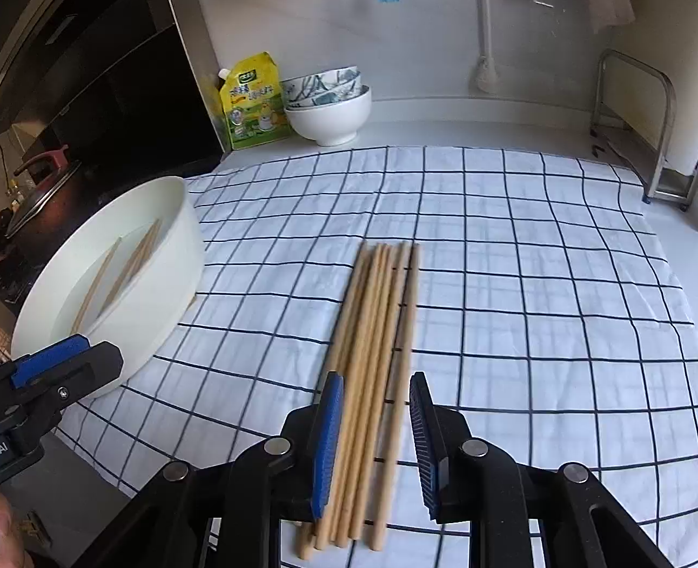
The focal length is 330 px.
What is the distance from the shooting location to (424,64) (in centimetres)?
44.8

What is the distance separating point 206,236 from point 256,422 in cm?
26.1

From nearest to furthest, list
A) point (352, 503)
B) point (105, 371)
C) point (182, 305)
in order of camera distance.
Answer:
point (105, 371) < point (352, 503) < point (182, 305)

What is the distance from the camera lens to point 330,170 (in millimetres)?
410

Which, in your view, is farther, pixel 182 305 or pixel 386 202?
pixel 386 202

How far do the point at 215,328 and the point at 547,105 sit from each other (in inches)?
22.65

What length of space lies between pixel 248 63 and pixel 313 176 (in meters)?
0.32

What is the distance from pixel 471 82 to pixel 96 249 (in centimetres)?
63.6

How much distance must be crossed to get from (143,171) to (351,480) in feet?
2.52

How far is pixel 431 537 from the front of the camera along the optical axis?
135 mm

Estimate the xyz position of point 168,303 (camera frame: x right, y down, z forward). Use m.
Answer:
(-0.159, 0.015, 0.261)

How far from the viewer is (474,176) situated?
34.7 centimetres

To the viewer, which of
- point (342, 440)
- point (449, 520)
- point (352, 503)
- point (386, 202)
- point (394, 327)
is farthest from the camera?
point (386, 202)

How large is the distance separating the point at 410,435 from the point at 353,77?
1.483ft

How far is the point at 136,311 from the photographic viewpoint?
22.7 cm

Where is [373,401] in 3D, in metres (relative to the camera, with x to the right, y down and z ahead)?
(0.015, 0.073, 0.198)

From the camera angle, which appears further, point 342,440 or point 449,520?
point 342,440

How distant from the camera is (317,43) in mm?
454

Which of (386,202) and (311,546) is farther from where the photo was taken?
(386,202)

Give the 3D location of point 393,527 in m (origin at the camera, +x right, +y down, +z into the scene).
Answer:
(0.022, 0.132, 0.145)

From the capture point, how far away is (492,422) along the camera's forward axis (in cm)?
17.4

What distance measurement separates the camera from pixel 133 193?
0.38 meters

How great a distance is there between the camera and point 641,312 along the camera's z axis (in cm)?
19.0
